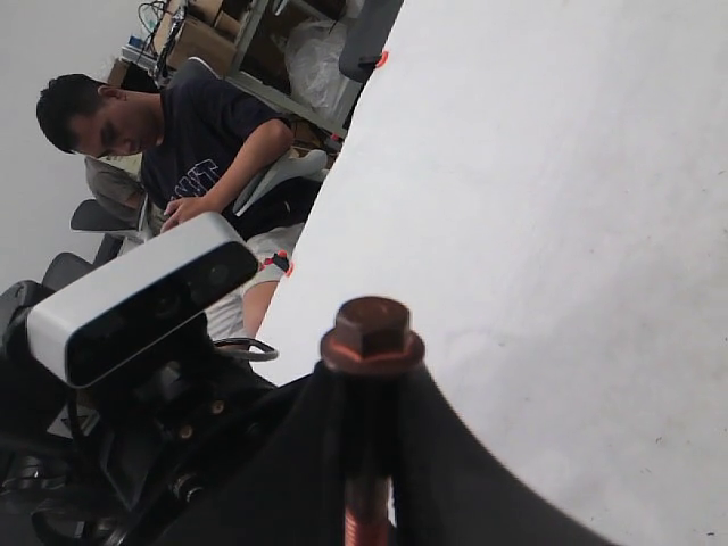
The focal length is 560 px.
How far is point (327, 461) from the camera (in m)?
0.079
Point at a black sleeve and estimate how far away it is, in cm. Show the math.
Location: (221, 105)
Opposite edges: (223, 130), (244, 92)
Size in pixels = √((244 − 223)² + (130 − 92)²) = 43 px
True size ≈ 11.1 cm
Depth = focal length × true size ÷ size in pixels = 560 × 11.1 ÷ 43 = 144.6 cm
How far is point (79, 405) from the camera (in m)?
0.179
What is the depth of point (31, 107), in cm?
331.4
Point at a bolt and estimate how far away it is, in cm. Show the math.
Location: (370, 341)
Opposite edges: (372, 297), (372, 374)
Size in pixels = 374 − 297 = 77 px
True size ≈ 1.5 cm
Depth = focal length × true size ÷ size in pixels = 560 × 1.5 ÷ 77 = 10.9 cm
